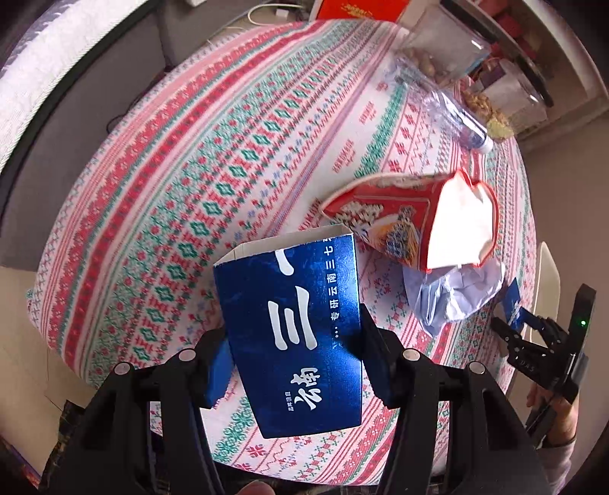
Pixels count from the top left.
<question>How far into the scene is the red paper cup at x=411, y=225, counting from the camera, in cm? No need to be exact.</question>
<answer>12 centimeters</answer>
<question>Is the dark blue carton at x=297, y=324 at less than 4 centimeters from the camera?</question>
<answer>No</answer>
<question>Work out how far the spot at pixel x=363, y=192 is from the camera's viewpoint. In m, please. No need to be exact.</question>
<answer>0.17 meters</answer>
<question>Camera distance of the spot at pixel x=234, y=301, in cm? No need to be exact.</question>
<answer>9 centimeters</answer>
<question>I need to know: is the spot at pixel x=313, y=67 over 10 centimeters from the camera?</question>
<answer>Yes</answer>
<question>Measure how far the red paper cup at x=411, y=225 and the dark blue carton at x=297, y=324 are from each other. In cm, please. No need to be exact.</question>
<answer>8 centimeters</answer>
